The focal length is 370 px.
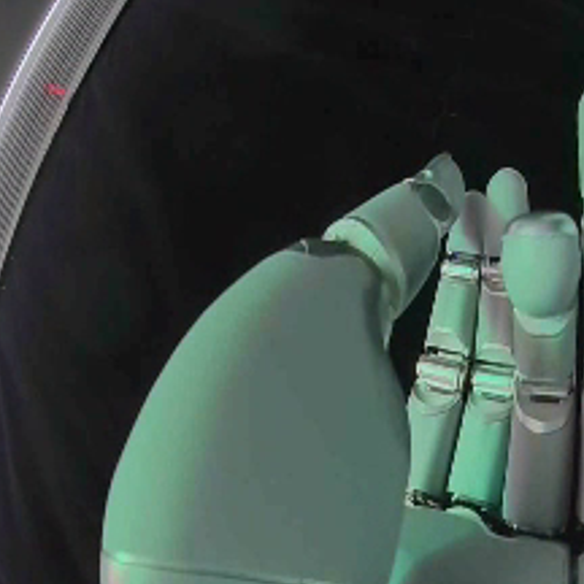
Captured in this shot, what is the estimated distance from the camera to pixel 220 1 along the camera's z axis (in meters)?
0.893

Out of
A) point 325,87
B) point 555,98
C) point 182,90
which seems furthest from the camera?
point 182,90

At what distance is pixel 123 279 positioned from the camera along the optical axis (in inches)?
33.56

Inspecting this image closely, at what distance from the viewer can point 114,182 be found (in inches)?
36.90

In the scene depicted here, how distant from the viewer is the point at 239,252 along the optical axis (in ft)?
2.310

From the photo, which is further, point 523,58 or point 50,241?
point 50,241

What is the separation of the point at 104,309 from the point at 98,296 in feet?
0.135

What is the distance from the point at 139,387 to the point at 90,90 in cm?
87.2

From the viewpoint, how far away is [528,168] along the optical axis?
0.486 meters

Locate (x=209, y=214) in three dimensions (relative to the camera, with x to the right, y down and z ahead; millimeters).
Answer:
(-174, -126, 755)

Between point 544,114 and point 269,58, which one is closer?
point 544,114

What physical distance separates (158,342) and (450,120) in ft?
2.207

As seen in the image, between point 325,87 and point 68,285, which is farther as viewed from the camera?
point 68,285

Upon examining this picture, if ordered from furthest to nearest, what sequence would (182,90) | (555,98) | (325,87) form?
1. (182,90)
2. (325,87)
3. (555,98)

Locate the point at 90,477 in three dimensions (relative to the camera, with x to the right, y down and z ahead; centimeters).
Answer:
(-51.7, 36.1, 82.1)

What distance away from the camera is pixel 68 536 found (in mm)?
839

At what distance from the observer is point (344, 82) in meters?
0.663

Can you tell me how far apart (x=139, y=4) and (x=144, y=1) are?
31 millimetres

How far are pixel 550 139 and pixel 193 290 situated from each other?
0.701m

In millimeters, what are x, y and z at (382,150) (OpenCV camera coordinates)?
(153, -199, 604)

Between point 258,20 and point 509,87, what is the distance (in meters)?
0.599

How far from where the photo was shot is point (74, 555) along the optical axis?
0.816 meters

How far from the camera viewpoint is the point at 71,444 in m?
0.869
